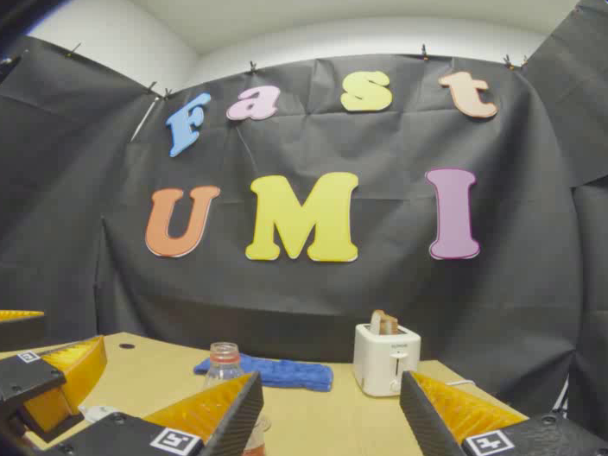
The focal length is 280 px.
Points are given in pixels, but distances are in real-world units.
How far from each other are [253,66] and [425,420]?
1682 millimetres

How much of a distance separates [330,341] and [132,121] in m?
1.69

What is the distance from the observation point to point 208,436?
6.8 cm

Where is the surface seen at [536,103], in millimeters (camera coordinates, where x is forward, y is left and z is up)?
(726, -927, 638)

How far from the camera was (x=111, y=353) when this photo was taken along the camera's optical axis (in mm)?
639

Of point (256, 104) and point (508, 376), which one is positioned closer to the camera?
point (508, 376)

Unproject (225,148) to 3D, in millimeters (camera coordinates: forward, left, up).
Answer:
(1092, 332, 382)

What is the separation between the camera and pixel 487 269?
0.66 metres

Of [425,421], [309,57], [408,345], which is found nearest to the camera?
[425,421]

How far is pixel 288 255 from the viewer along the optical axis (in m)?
0.86

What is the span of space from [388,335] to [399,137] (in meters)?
0.74

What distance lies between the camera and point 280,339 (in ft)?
2.62

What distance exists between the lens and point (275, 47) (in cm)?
178.0

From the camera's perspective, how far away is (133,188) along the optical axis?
1174 millimetres

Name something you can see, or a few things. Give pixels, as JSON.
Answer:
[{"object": "water bottle", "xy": [224, 373]}]

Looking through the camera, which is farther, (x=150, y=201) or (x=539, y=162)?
(x=150, y=201)

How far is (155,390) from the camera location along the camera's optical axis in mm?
460

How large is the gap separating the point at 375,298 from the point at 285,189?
500 mm
